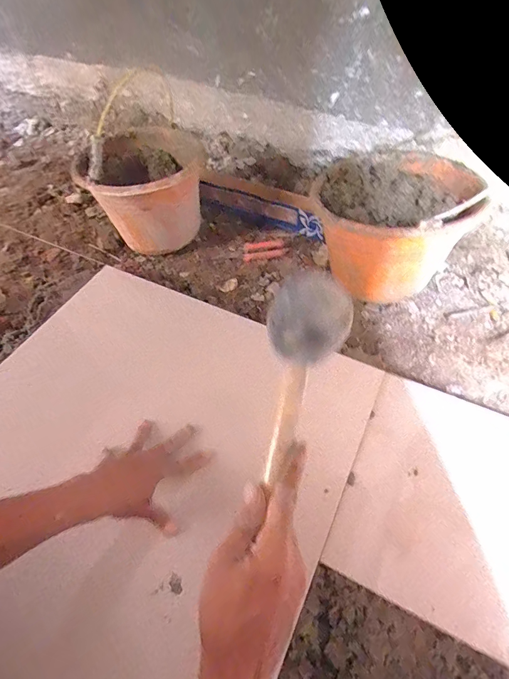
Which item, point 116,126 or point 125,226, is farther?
point 116,126

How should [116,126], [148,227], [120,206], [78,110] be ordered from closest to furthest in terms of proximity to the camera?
1. [120,206]
2. [148,227]
3. [116,126]
4. [78,110]

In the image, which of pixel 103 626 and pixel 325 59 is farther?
pixel 325 59

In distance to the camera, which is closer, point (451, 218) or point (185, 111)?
point (451, 218)

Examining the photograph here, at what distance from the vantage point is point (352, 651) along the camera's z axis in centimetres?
40.7

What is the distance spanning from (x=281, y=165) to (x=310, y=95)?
198 millimetres

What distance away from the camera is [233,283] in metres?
0.785

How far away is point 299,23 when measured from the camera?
0.799 m

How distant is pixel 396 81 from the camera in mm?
791

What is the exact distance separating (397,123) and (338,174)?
0.289 meters

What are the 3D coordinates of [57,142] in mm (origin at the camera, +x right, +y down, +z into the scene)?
(-692, -692, 1267)

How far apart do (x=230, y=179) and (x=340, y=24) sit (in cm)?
47.9

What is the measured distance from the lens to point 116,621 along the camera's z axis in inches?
22.90

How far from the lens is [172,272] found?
2.736 ft

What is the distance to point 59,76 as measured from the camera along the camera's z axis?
4.002 ft

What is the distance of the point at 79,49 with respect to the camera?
125.1cm

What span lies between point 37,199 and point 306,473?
42.69 inches

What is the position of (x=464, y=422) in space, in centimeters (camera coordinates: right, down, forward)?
(32.8, 12.8, 56.1)

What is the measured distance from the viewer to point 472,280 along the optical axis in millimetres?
780

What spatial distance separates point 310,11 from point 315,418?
85.6cm

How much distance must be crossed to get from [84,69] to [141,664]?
161.1cm

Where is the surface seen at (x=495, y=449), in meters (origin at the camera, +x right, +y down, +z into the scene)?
(0.355, 0.162, 0.530)

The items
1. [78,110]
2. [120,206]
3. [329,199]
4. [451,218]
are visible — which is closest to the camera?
[451,218]
